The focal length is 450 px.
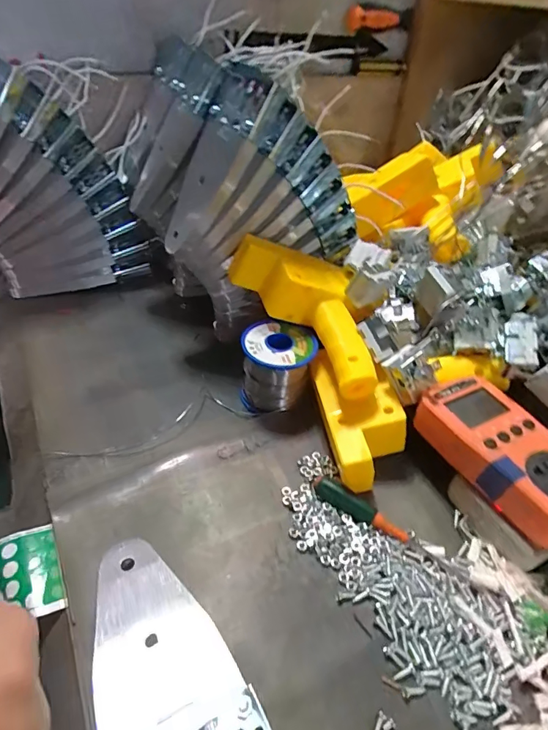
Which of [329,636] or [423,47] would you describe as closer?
[329,636]

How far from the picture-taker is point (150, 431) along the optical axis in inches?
14.61

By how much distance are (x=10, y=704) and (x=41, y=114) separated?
0.457 m

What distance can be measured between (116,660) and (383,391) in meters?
0.253

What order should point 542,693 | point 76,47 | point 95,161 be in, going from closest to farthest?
point 542,693 < point 76,47 < point 95,161

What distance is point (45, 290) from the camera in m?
0.518

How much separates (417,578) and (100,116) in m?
0.523

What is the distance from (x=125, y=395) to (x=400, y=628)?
0.947ft

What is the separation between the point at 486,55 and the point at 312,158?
16.59 inches

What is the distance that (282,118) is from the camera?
1.158 ft

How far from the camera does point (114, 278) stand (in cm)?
53.2

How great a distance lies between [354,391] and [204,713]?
0.218 meters

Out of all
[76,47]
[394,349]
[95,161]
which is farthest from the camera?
[95,161]

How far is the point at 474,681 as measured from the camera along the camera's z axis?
0.255 metres

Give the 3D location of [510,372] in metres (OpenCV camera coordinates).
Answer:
(0.180, 0.006, 0.340)

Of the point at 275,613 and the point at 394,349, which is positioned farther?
the point at 394,349

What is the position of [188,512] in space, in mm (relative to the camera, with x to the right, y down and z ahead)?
(-61, 106, 320)

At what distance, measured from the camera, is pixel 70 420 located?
377mm

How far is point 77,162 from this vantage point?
0.444 m

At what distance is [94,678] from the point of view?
236 millimetres

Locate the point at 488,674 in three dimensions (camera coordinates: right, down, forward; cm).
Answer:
(12.3, 17.8, 25.7)

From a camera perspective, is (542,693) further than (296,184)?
No

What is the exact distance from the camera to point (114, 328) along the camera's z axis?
481 mm
